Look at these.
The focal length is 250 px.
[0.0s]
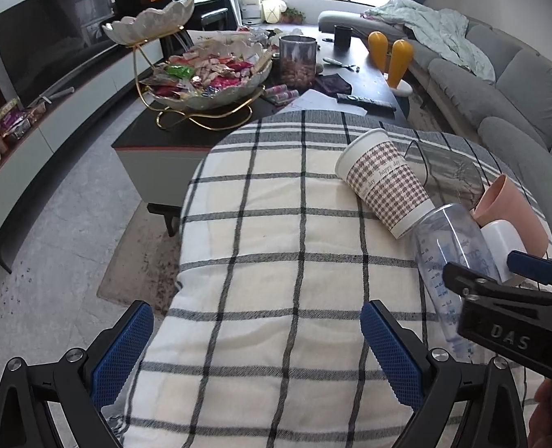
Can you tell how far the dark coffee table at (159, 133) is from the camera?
Roughly 49.7 centimeters
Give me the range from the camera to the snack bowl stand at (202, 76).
Roughly 46.1 centimeters
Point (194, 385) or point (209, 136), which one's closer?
Point (194, 385)
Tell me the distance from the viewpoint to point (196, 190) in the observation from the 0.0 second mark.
Roughly 27.1 centimeters
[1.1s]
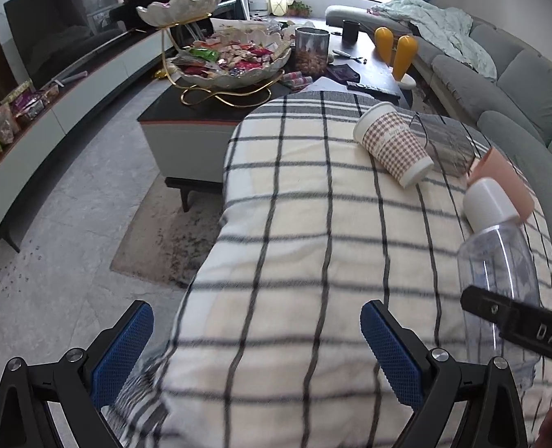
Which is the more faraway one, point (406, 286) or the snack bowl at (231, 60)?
The snack bowl at (231, 60)
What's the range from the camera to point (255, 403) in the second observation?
Roughly 15.8 centimeters
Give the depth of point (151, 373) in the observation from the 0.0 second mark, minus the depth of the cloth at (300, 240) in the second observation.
-8.1 centimeters
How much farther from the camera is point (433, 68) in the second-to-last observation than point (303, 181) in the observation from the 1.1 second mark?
81.2 centimeters
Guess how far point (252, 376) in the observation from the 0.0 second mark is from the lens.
Roughly 16.3 centimeters
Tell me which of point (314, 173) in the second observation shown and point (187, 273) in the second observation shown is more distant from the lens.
Point (187, 273) in the second observation shown
